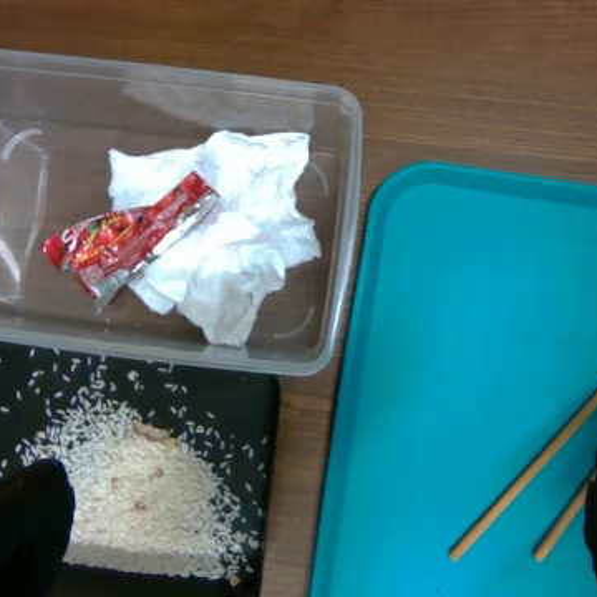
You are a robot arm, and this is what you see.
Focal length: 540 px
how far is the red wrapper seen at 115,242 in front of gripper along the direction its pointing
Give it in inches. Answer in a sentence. The along-axis distance from the fingertips to the red wrapper seen at 115,242 works out to 12.2 inches.
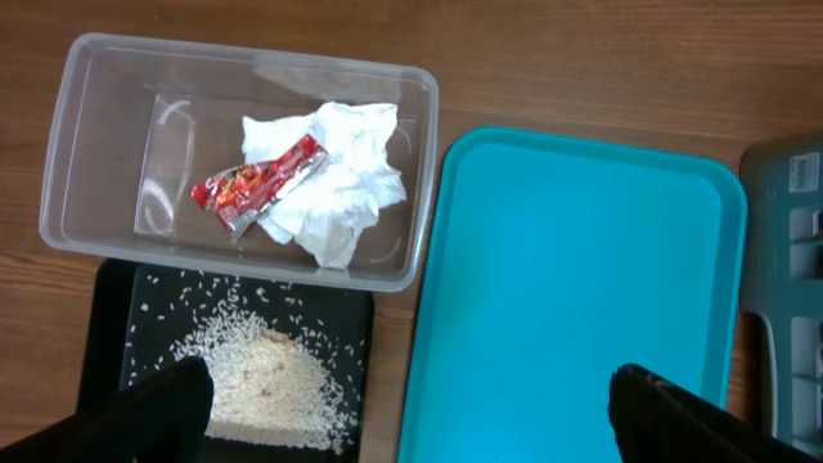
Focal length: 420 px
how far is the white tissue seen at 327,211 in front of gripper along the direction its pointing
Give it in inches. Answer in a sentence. The along-axis distance from the fingertips to the white tissue seen at 327,211 works out to 12.2 inches.
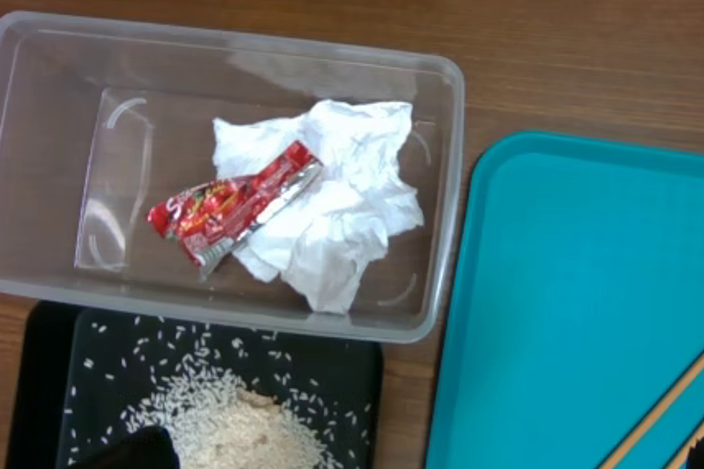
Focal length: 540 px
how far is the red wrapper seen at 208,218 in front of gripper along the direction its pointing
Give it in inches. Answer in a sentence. The along-axis distance from the fingertips to the red wrapper seen at 208,218 works out to 12.2 inches.
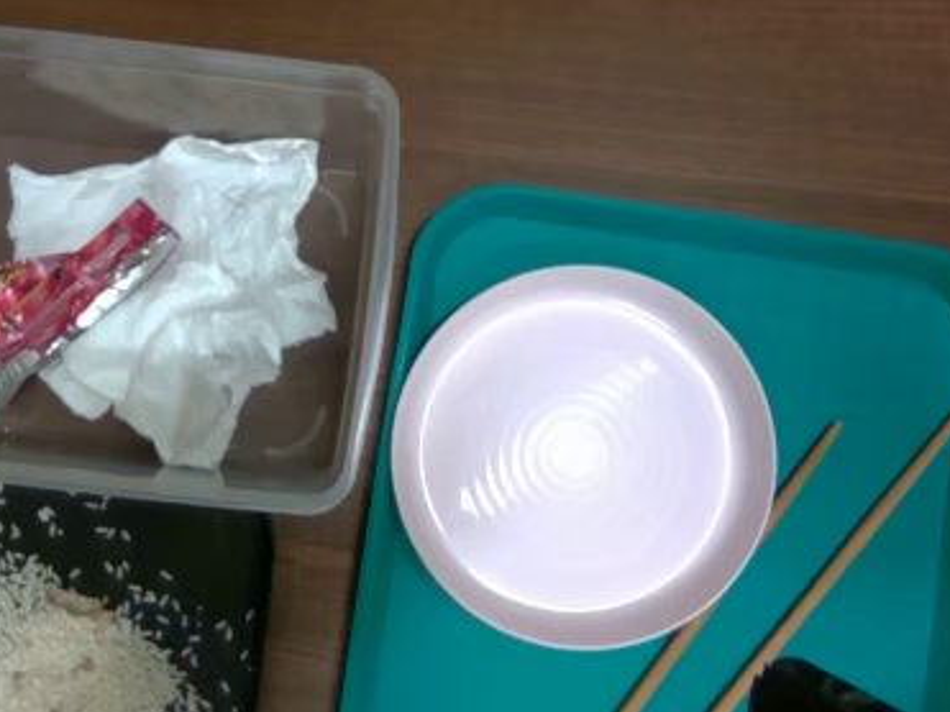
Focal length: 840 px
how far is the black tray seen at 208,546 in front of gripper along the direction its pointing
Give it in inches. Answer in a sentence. The along-axis distance from the fingertips to the black tray seen at 208,546 works out to 10.9 inches.
